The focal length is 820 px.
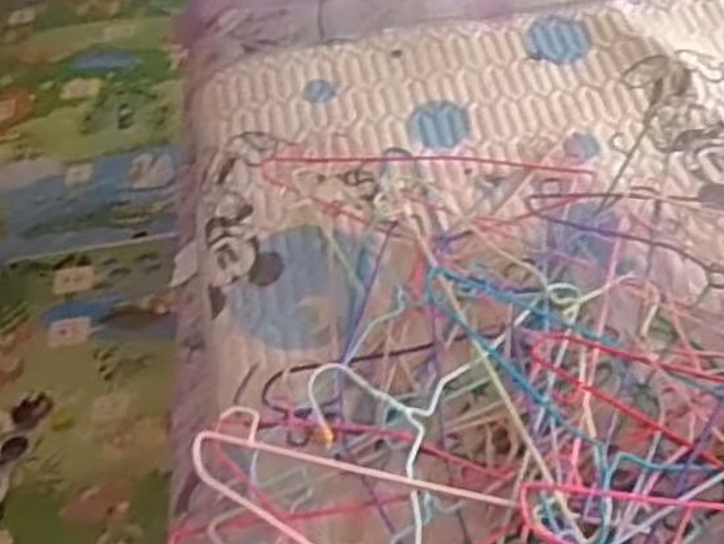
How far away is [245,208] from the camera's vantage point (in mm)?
945

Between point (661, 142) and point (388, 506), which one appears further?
point (661, 142)

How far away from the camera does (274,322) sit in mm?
860

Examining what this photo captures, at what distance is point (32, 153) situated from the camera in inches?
63.71

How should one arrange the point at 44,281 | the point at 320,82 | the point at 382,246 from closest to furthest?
the point at 382,246
the point at 320,82
the point at 44,281

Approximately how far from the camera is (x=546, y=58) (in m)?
1.033

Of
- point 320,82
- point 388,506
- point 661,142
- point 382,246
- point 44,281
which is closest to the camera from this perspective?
point 388,506

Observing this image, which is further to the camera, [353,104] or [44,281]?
[44,281]

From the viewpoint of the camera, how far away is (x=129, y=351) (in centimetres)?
138.6

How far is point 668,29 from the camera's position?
1.031 m

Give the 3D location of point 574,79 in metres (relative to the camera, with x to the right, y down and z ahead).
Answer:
(0.272, -0.247, 1.007)

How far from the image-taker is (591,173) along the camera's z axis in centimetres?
92.7

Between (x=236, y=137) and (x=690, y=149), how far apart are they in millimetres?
551

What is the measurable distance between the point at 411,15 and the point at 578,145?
1.003ft

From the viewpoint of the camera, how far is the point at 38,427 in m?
1.324

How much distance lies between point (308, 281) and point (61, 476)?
633 mm

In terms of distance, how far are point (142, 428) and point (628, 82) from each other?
2.923ft

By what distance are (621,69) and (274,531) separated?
2.250 ft

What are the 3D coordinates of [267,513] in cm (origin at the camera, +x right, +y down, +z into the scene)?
(-7.7, 19.9, 72.8)

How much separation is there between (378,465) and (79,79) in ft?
4.064

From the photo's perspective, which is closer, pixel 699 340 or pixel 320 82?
pixel 699 340

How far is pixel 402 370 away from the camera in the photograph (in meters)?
0.812

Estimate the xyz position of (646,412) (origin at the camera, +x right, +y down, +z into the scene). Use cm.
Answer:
(26.4, 12.8, 75.7)
